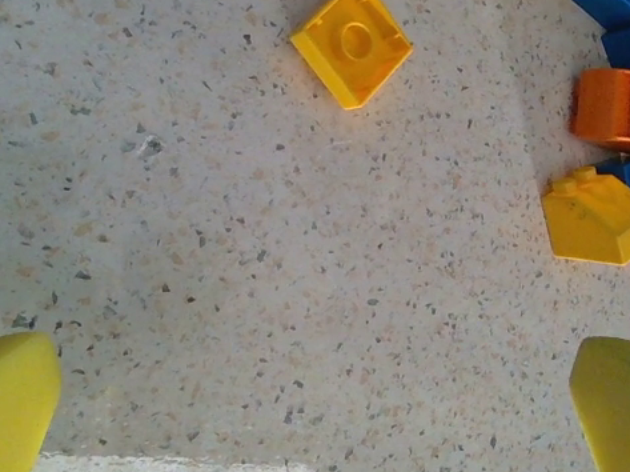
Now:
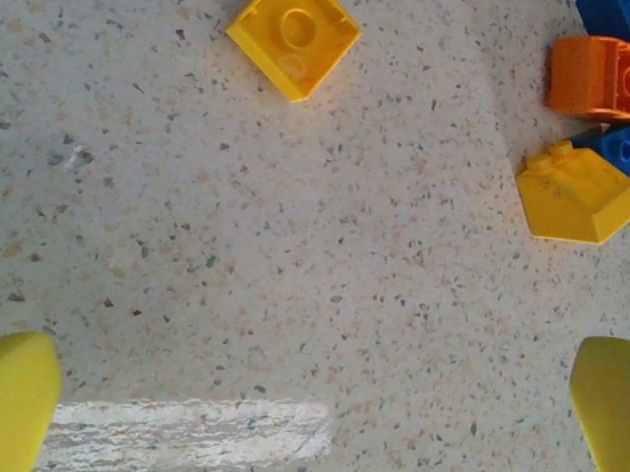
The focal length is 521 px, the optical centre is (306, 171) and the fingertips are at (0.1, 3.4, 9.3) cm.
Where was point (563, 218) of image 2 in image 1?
[586, 239]
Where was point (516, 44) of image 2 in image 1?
[546, 72]
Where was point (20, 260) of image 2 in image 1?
[89, 240]
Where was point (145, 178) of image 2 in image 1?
[207, 170]
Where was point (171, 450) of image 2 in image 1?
[213, 438]
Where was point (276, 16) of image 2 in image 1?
[337, 28]
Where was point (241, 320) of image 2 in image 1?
[285, 315]
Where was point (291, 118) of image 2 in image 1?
[341, 125]
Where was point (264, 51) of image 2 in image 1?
[326, 59]
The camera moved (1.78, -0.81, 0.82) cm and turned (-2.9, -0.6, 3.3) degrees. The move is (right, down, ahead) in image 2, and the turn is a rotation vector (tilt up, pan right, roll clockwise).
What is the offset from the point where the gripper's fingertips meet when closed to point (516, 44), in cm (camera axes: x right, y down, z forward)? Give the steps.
Match in image 1: (546, 72)
Lens distortion: small
With the camera's turn undone = (546, 72) rotated by (2.9, 0.6, -3.3) degrees = (549, 30)
Shift in x = 549 − 516 = 33 px
Pixels from centre = 549 − 306 = 243 px
Depth = (focal length × move right − pixels from centre × move ahead) / shift = (521 × 1.78 − 243 × 0.82) / 33 = (927.38 − 199.26) / 33 = 728.12 / 33 = 22.1 cm
Right of the camera = (x − centre x) × depth / focal length = (516 − 306) × 22.1 / 521 = 8.9 cm
Down from the camera = (y − centre y) × depth / focal length = (44 − 171) × 22.1 / 521 = -5.4 cm
Offset = (right, down, depth) − fingertips = (8.9, -5.4, 22.1) − (0.1, 3.4, 9.3) = (8.8, -8.8, 12.8) cm
Between the fingers? no
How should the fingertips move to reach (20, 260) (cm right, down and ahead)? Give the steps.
Match in image 1: (89, 240)
Lens distortion: small
With the camera's turn undone = (89, 240) rotated by (2.9, 0.6, -3.3) degrees = (100, 225)
Shift in x = 100 − 20 = 80 px
Pixels from centre = 100 − 306 = -206 px
Depth = (focal length × move right − pixels from centre × move ahead) / shift = (521 × 1.78 − (-206) × 0.82) / 80 = (927.38 − (-168.92)) / 80 = 1096.3 / 80 = 13.7 cm
Right of the camera = (x − centre x) × depth / focal length = (20 − 306) × 13.7 / 521 = -7.5 cm
Down from the camera = (y − centre y) × depth / focal length = (260 − 171) × 13.7 / 521 = 2.3 cm
Offset = (right, down, depth) − fingertips = (-7.5, 2.3, 13.7) − (0.1, 3.4, 9.3) = (-7.6, -1.1, 4.4) cm
Between the fingers? no
